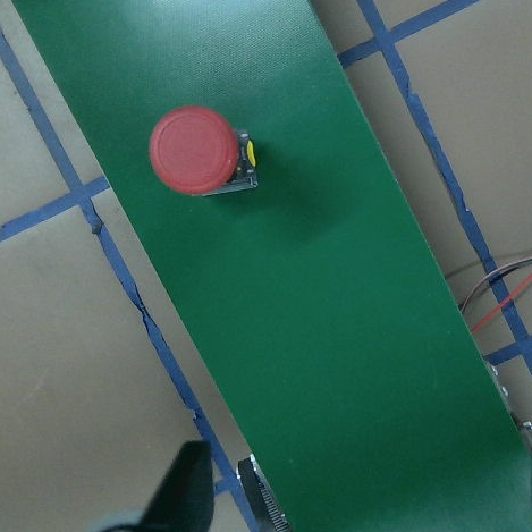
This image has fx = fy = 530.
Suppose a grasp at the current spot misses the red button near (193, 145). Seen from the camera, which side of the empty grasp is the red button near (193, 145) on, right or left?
left
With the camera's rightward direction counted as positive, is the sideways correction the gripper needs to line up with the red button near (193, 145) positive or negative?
negative
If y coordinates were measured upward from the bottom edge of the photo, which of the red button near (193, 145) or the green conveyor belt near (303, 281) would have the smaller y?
the green conveyor belt
